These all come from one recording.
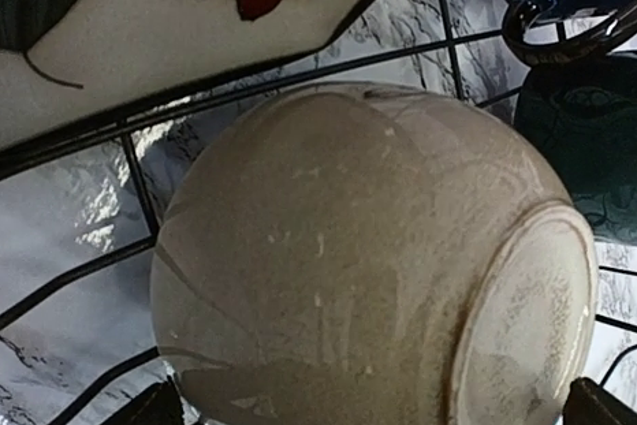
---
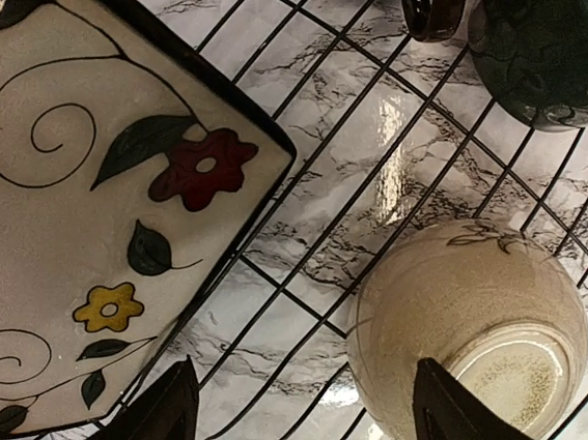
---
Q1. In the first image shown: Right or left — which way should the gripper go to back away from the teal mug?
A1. left

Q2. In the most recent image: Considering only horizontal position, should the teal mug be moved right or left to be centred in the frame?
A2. left

